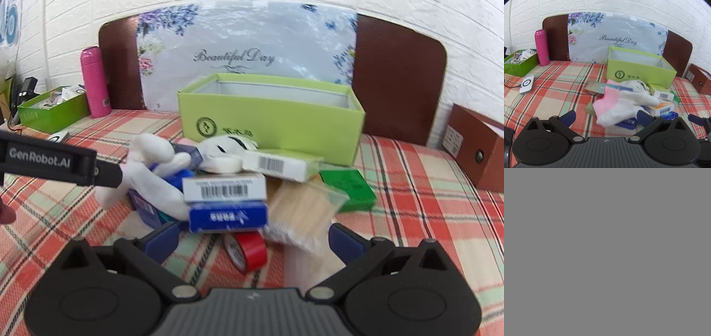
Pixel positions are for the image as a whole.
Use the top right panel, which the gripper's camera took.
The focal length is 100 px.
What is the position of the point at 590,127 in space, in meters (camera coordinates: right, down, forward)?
(-0.038, 0.097, 0.216)

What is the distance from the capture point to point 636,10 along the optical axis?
1.052 ft

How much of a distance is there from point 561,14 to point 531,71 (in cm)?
32.6

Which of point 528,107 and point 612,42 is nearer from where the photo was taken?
point 528,107

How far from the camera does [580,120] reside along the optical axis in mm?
228

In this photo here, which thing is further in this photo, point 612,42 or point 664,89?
point 612,42

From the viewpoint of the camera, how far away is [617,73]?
332 millimetres

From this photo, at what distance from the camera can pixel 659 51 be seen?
0.410 m

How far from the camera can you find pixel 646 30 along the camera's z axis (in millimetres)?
356

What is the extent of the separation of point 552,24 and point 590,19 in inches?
8.12

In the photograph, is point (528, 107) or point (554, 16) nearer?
point (528, 107)

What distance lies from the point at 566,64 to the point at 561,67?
28mm

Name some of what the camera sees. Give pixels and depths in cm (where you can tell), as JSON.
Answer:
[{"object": "pink-and-white sock", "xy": [616, 107]}, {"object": "long flat carton", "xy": [594, 86], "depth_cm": 28.6}, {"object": "darker green box", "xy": [519, 65]}, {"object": "pink bottle", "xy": [542, 47], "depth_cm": 37.1}, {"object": "open lime-green box", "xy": [640, 72], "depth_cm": 32.1}, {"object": "plaid bedcover", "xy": [555, 84], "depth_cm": 31.5}]

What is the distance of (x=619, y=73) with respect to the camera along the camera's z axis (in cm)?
33.4

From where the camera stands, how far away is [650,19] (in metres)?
0.336

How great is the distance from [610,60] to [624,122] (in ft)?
0.638

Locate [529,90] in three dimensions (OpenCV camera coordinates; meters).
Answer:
(-0.268, 0.011, 0.257)

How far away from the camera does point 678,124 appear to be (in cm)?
7.1
